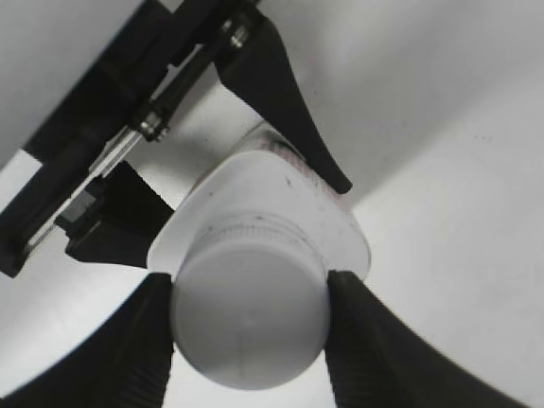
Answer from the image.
Tell the distance of the fingers tips to the cap located at column 246, row 327.

0.013 m

